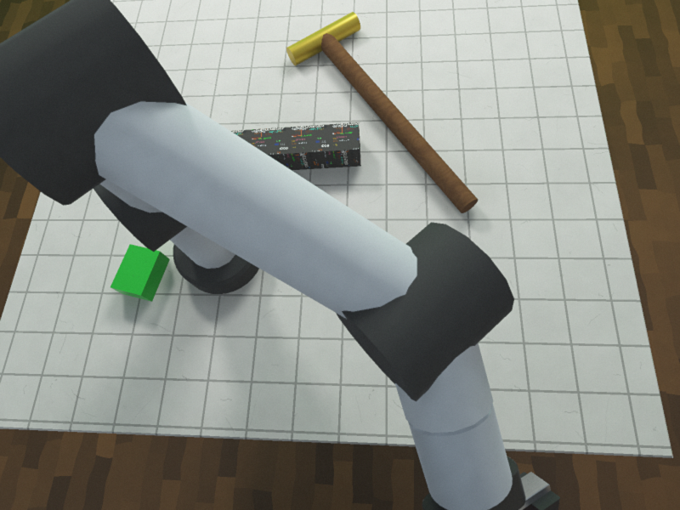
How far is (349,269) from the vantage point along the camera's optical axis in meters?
0.246

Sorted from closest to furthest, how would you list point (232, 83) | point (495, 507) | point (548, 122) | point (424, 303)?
point (424, 303) < point (495, 507) < point (548, 122) < point (232, 83)

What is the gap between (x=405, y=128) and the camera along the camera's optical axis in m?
0.563

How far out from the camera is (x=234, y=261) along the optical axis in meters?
0.507

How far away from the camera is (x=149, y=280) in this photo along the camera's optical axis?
1.703ft

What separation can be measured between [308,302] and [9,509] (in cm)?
121.6

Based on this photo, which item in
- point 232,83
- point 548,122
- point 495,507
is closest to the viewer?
point 495,507

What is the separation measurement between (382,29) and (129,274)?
0.490 metres

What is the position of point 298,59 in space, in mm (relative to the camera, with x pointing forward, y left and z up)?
(631, 58, 276)

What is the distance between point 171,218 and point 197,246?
0.077m

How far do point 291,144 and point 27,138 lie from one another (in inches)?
14.57

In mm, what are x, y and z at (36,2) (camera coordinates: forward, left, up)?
(1868, 1268, 1051)

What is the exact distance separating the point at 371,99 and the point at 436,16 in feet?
0.630

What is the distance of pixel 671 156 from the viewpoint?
1378 millimetres

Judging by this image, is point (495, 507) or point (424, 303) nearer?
point (424, 303)

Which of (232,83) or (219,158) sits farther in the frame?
(232,83)

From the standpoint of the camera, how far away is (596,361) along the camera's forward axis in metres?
0.470

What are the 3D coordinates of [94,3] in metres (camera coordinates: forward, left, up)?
(0.211, 0.116, 0.119)

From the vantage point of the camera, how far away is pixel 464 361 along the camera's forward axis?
0.878 feet

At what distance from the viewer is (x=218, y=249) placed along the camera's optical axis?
473 mm

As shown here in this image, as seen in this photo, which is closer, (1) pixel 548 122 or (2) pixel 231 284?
(2) pixel 231 284

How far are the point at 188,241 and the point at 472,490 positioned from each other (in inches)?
12.59

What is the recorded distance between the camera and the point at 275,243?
23.9 cm
